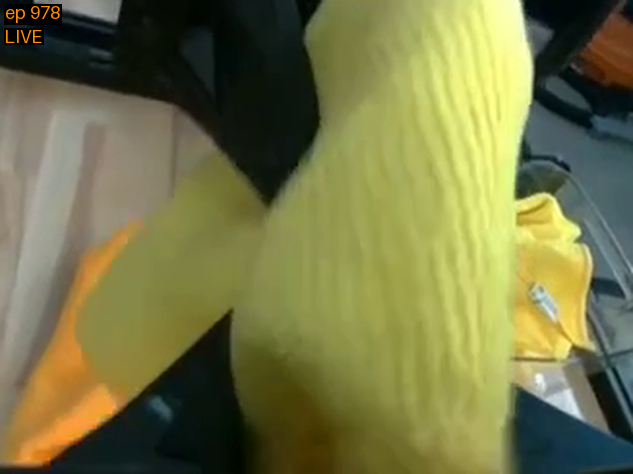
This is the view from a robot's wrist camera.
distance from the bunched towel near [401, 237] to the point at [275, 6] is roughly 7 cm
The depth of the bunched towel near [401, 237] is 7 cm.
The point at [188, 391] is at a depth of 7 cm.
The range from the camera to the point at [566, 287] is 41 cm.
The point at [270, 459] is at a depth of 8 cm.
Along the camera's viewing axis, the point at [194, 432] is 6 cm out.
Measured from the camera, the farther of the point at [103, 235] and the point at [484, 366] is the point at [103, 235].
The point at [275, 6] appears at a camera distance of 12 cm.
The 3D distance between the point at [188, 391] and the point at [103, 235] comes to 39 cm.
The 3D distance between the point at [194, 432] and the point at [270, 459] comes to 2 cm.
